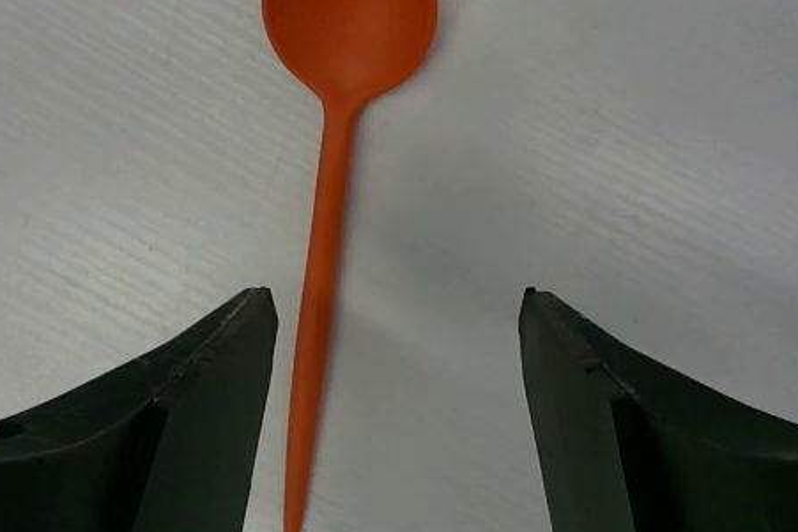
Robot self-check: advance 10 cm in gripper direction; still short of the orange spoon? Answer: No.
Compared with the jaws, is the orange spoon on the left or the right? Answer: Left.
